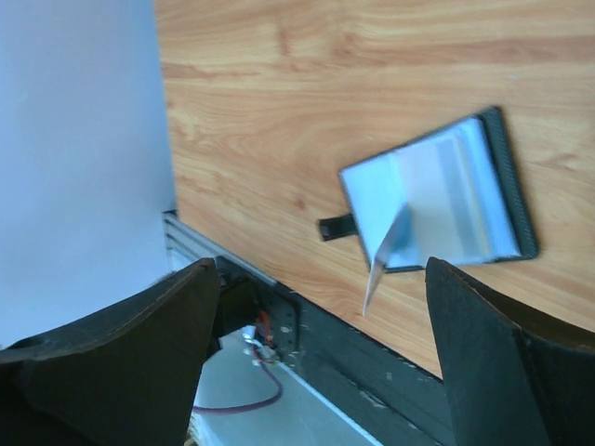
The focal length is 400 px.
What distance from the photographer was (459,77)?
0.267 m

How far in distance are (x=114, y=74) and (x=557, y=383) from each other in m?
0.722

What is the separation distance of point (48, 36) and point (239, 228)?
15.26 inches

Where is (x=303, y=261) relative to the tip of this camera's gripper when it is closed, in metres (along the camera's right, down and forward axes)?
(0.005, 0.027, 0.313)

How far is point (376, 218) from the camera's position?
0.346m

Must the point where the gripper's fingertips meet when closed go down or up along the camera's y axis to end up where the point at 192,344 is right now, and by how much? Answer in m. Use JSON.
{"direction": "down", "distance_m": 0.020}

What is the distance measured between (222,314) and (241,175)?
0.590 ft

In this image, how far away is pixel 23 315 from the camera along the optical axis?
2.192 ft

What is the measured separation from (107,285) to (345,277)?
1.686 ft

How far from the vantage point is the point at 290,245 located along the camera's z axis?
1.561 feet

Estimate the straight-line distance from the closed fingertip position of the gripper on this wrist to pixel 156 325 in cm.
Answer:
6.4

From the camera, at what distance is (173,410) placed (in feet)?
0.357

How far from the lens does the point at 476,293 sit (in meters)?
0.101

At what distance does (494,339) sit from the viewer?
0.086 m

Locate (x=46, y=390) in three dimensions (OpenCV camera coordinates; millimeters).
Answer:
(-37, 25, 61)

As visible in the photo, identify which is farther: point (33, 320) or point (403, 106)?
point (33, 320)

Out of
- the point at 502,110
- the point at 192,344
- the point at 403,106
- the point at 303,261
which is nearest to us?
the point at 192,344

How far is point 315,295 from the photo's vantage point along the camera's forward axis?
45.8 centimetres

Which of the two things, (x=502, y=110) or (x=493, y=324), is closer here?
(x=493, y=324)

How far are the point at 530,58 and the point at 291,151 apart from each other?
0.251 m

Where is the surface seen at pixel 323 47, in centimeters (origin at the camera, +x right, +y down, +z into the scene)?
(2.4, -15.9, 36.0)

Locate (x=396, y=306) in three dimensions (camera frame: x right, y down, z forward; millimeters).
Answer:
(92, 77, 364)

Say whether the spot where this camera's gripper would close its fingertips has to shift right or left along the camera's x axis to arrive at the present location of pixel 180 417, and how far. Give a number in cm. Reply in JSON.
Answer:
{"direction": "left", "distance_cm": 3.6}

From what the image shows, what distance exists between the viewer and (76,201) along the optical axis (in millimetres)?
670

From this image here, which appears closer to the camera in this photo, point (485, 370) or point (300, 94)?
point (485, 370)

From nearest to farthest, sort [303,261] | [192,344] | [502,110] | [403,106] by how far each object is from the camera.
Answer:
[192,344]
[502,110]
[403,106]
[303,261]

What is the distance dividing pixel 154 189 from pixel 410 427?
1.898 feet
